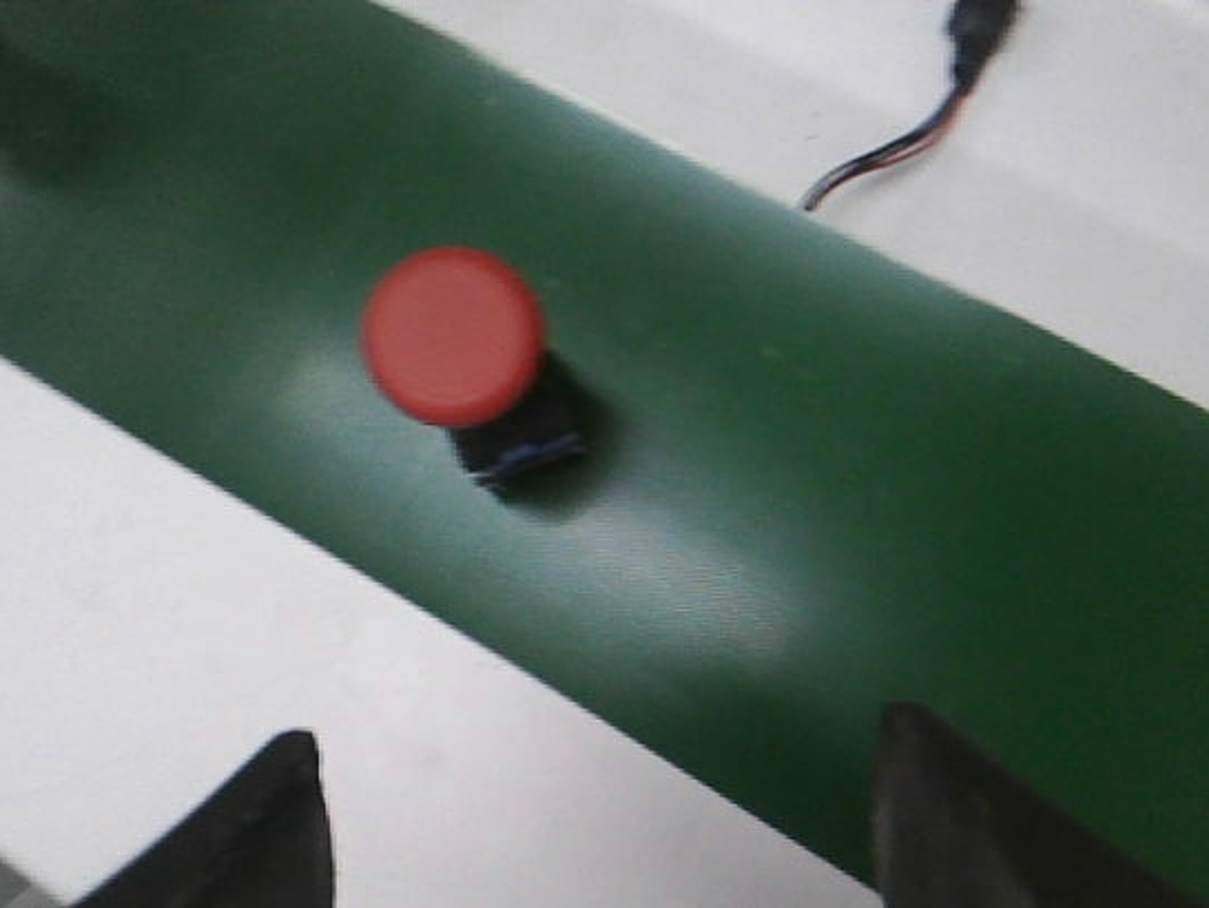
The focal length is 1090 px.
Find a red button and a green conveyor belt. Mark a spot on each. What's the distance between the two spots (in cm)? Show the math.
Red button: pixel (450, 333), depth ≈ 20.4 cm
Green conveyor belt: pixel (864, 492), depth ≈ 28.1 cm
Gap in the image plane ≈ 10.1 cm
Depth gap = 28.1 - 20.4 = 7.7 cm
Distance = sqrt(gap in the image plane^2 + depth gap^2) = sqrt(10.1^2 + 7.7^2) = 12.7 cm
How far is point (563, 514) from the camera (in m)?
0.29
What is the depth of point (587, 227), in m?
0.30
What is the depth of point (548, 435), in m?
0.26
